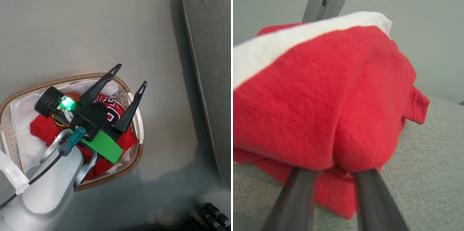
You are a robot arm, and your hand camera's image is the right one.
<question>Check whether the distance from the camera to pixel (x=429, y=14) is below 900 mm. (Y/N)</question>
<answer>Y.</answer>
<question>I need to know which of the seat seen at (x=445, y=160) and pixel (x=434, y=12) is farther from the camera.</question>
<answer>Pixel (x=434, y=12).</answer>
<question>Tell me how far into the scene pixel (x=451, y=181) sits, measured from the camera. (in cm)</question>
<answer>Approximately 18.1 cm.</answer>
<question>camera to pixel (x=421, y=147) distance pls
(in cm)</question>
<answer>Approximately 19.2 cm.</answer>
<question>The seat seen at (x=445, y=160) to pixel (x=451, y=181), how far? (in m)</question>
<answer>Approximately 0.026 m.</answer>
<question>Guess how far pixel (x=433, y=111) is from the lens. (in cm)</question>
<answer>Approximately 28.0 cm.</answer>
